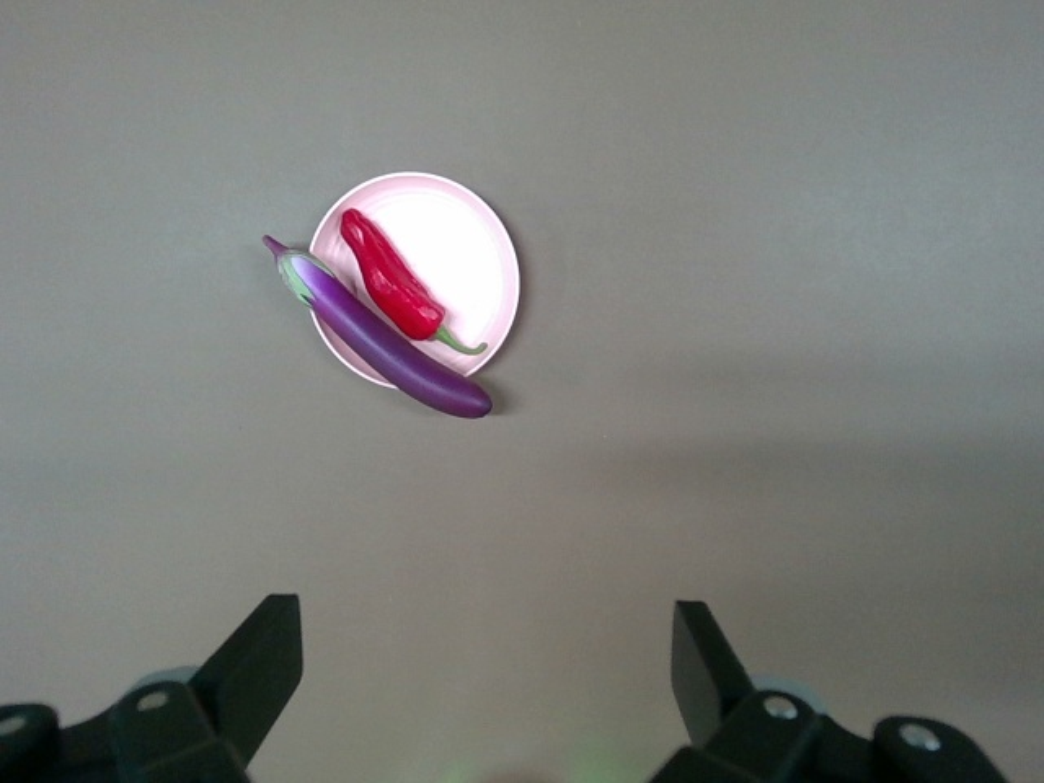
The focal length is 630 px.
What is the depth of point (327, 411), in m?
0.629
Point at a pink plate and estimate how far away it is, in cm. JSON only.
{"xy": [454, 243], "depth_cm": 59.3}
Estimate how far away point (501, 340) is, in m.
0.586
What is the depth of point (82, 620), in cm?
67.4
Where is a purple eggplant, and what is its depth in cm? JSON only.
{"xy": [429, 382], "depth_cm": 55.7}
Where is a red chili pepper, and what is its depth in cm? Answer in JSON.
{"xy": [400, 294], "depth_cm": 56.5}
